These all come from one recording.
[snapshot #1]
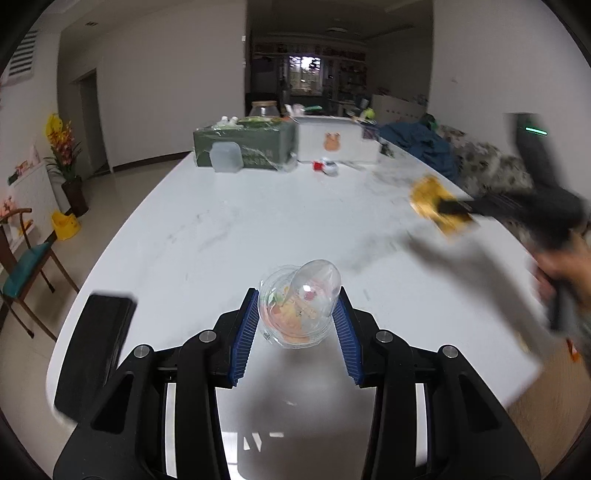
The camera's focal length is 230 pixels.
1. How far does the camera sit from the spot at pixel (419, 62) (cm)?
260.8 cm
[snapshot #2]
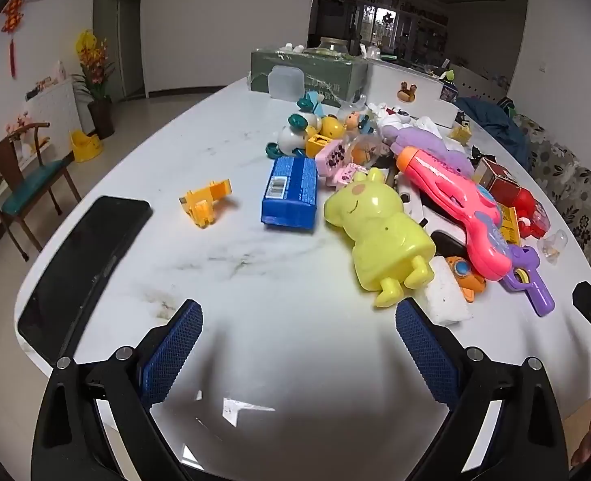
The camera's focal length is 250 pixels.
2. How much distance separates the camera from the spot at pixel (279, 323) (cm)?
14.6 cm
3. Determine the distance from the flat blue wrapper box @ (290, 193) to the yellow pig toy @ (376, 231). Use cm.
7.7 cm
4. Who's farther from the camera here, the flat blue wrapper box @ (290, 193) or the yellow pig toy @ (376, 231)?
The flat blue wrapper box
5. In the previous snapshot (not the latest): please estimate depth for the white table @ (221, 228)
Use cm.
31.6 cm
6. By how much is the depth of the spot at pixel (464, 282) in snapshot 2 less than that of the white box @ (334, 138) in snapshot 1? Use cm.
37.5 cm
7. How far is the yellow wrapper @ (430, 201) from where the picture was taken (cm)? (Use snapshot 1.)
21.2 cm
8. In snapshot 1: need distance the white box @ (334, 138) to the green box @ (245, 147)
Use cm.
22.1 cm
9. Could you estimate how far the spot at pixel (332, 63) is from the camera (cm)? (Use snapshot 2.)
37.8 cm
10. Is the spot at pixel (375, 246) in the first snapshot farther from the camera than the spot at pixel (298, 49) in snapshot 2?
No
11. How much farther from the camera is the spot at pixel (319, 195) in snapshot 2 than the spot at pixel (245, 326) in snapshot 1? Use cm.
14.2 cm
